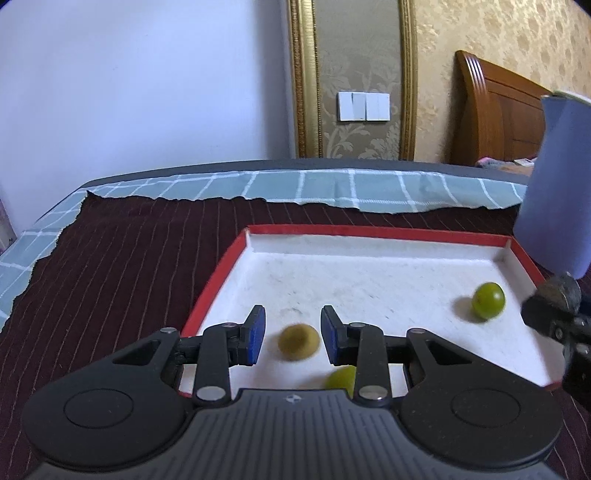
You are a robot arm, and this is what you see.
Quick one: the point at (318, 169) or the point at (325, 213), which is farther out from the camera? Comparing the point at (318, 169) and the point at (325, 213), the more distant object is the point at (318, 169).
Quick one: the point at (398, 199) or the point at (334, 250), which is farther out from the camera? Comparing the point at (398, 199) and the point at (334, 250), the more distant object is the point at (398, 199).
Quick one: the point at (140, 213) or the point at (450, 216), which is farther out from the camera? Comparing the point at (140, 213) and the point at (450, 216), the more distant object is the point at (140, 213).
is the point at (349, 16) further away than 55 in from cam Nope
